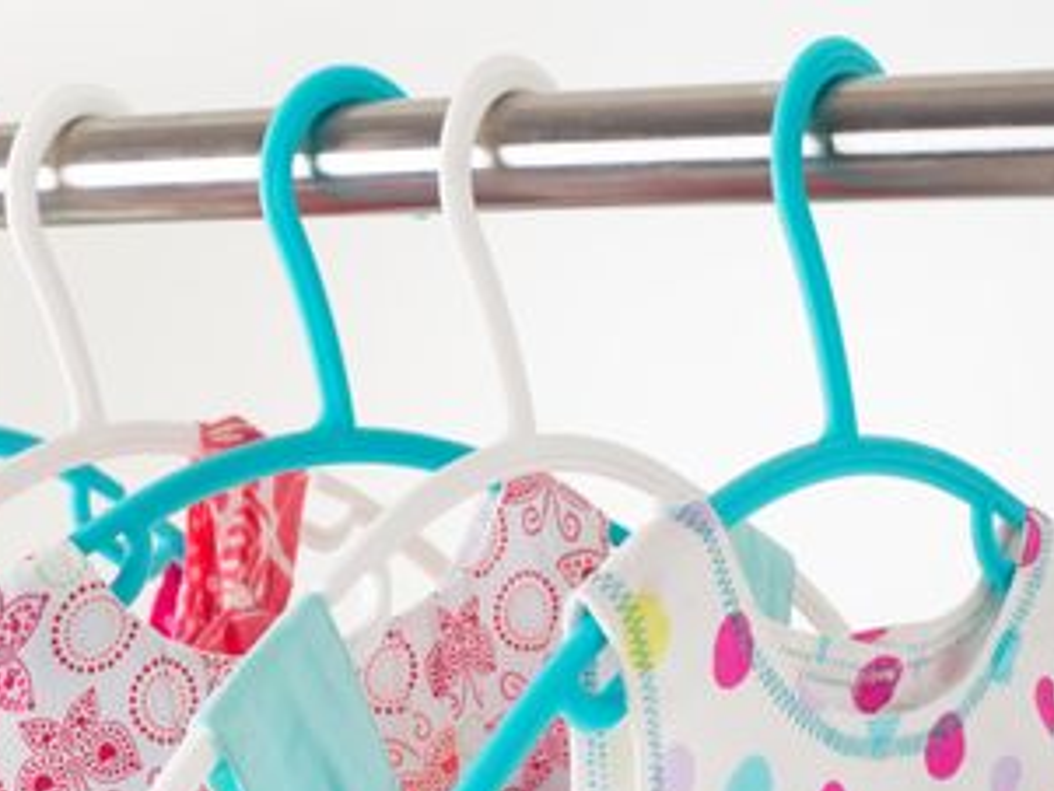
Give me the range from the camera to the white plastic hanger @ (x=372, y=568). 911 mm
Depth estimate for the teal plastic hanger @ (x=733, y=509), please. 900 mm
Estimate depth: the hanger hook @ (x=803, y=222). 917 mm
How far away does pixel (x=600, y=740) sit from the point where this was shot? 879 mm
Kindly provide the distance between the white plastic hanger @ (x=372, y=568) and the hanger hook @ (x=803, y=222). 111 mm
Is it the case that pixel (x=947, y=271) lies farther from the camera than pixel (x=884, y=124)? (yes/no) yes
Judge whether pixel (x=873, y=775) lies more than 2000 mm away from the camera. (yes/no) no
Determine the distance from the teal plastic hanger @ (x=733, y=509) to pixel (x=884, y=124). 83 mm
